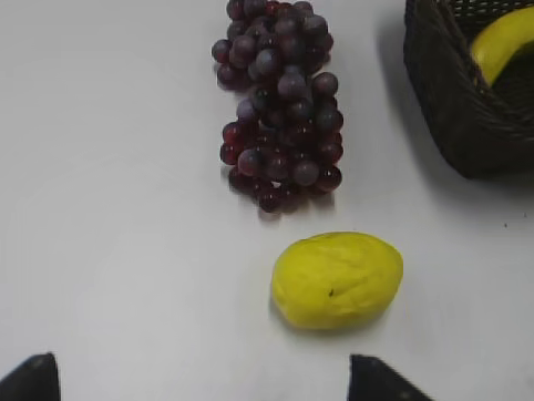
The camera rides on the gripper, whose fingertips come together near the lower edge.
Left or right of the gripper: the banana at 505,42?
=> right
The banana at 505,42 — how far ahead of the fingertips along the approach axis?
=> 33.6 cm
